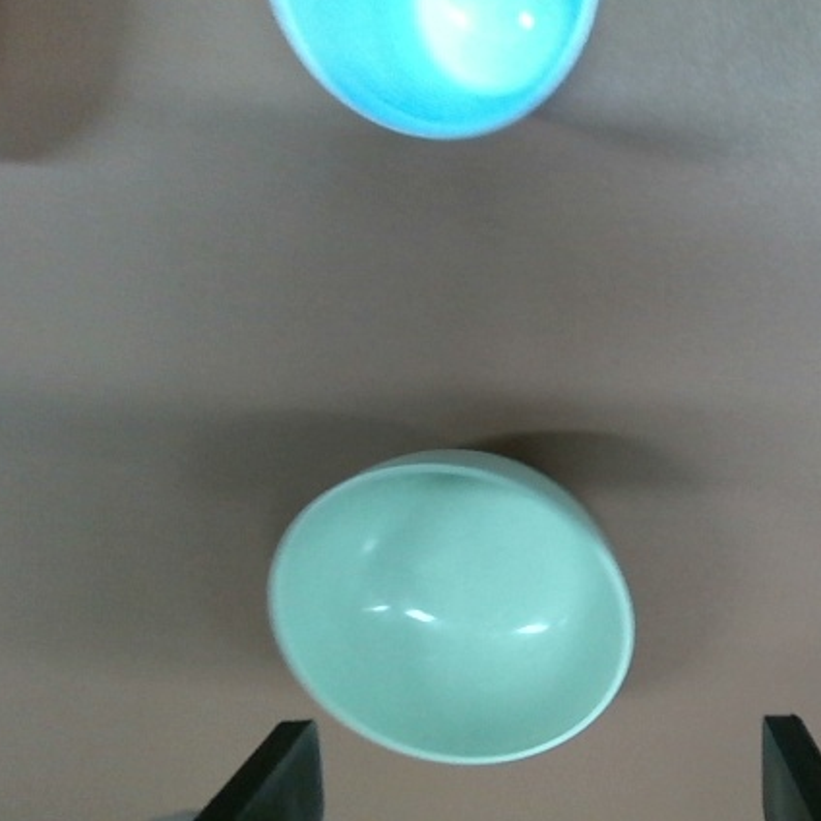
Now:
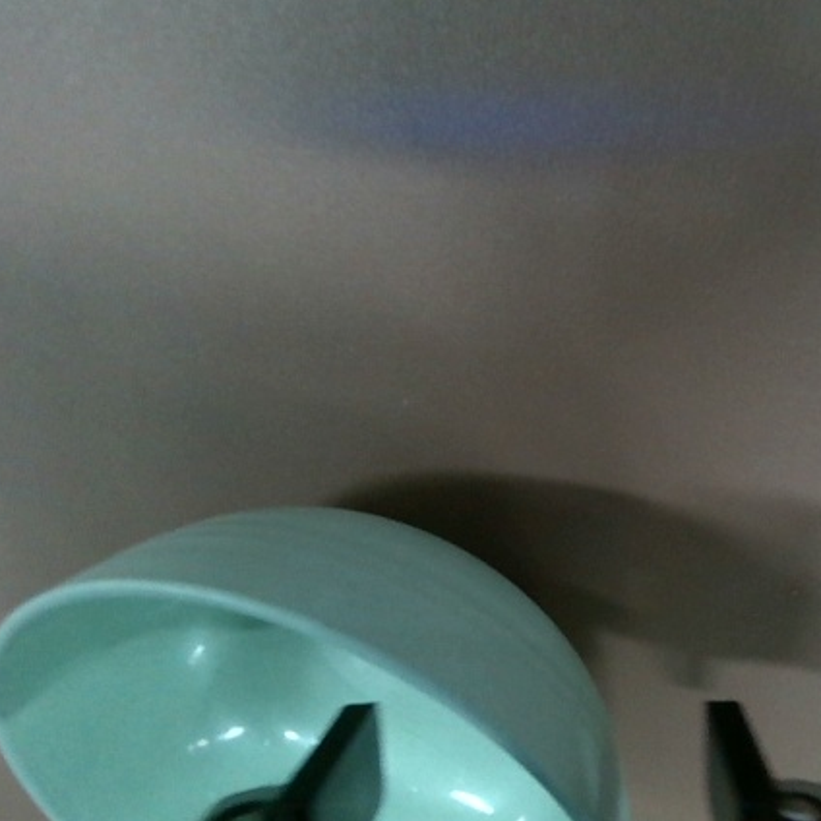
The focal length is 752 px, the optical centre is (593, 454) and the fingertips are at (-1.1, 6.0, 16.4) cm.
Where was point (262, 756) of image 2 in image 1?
[398, 626]
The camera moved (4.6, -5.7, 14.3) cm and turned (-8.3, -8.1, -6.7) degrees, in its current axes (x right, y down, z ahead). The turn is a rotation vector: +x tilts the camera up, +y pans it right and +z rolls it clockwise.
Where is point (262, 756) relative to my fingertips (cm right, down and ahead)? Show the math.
Match in image 1: (398, 626)
Lens distortion: small
Without the rotation = (398, 626) rotated by (8.3, 8.1, 6.7) degrees = (499, 495)
Disparity in y = 495 - 756 = -261 px
Pixels from centre = 495 - 454 = 41 px
Depth = (focal length * move down - pixels from centre * move ahead) / disparity = (752 * (-5.7) - 41 * 14.3) / (-261) = (-4286.4 - 586.3) / (-261) = -4872.7 / (-261) = 18.7 cm
Right of the camera = (x - centre x) * depth / focal length = (262 - 593) * 18.7 / 752 = -8.2 cm
Down from the camera = (y - centre y) * depth / focal length = (756 - 454) * 18.7 / 752 = 7.5 cm
From the fingertips = (right, down, depth) - fingertips = (-8.2, 7.5, 18.7) - (-1.1, 6.0, 16.4) = (-7.1, 1.5, 2.3) cm
Between the fingers? no
